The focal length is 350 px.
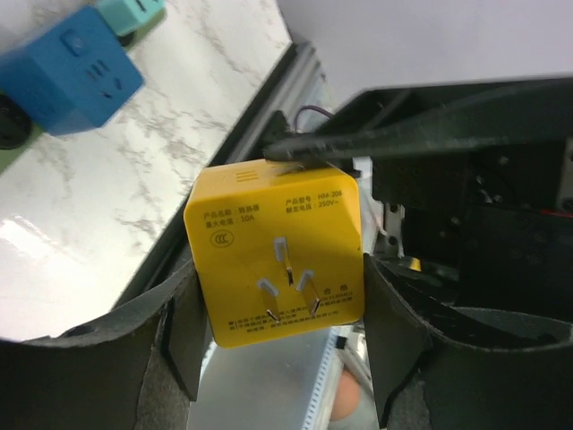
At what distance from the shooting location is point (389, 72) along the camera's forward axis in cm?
69.4

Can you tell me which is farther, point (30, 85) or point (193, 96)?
point (193, 96)

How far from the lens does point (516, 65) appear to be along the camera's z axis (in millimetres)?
608

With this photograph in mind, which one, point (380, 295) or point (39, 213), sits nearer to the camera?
point (380, 295)

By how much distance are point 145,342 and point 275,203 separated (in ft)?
0.287

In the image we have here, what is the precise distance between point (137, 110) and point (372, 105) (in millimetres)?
279

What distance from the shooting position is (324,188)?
0.119m

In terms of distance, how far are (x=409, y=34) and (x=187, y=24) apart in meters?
0.405

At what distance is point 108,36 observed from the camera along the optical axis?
0.238 metres

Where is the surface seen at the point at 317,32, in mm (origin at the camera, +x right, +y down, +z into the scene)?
(50, -356, 678)

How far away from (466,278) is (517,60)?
1.980ft

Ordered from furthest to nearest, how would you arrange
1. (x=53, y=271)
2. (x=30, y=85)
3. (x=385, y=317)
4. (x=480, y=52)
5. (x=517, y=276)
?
(x=480, y=52)
(x=53, y=271)
(x=30, y=85)
(x=517, y=276)
(x=385, y=317)

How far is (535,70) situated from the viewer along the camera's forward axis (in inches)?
23.80

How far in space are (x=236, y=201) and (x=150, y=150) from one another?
29.8cm

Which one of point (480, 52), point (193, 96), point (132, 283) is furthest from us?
point (480, 52)

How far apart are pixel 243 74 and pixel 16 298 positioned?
1.283ft

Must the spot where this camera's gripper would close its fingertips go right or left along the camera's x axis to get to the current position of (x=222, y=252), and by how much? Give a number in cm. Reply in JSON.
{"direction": "left", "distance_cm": 2.2}

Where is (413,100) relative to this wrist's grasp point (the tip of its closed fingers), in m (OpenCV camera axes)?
(0.057, -0.071, 0.009)

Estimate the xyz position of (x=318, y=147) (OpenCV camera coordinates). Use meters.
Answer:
(0.009, -0.024, 0.124)

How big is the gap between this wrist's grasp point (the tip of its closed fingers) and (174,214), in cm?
29.1

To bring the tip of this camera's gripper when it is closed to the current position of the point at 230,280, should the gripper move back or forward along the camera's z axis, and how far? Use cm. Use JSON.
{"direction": "back", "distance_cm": 2.4}

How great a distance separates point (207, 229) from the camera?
0.387 ft

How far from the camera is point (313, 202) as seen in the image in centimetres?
12.0

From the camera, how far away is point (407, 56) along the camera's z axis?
656 mm

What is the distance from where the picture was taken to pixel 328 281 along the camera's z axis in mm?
129

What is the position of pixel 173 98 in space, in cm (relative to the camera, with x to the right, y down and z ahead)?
(-13.5, -13.5, 39.9)

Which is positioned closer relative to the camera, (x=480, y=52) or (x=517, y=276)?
(x=517, y=276)
